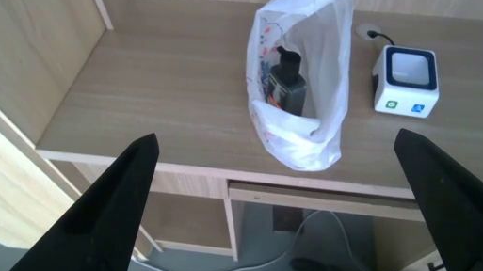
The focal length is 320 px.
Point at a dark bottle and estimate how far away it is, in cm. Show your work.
Location: (285, 97)
Opposite edges: (268, 78), (305, 82)
Size in the image = sqrt((305 - 268)^2 + (82 - 78)^2) = 37 px
Physical size ≈ 5.8 cm
Depth = focal length * physical size / size in the image = 320 * 5.8 / 37 = 50.2 cm
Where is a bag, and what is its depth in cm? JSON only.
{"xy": [301, 23], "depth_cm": 62.9}
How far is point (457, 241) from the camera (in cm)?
9.3
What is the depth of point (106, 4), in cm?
66.6
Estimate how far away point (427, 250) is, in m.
0.80
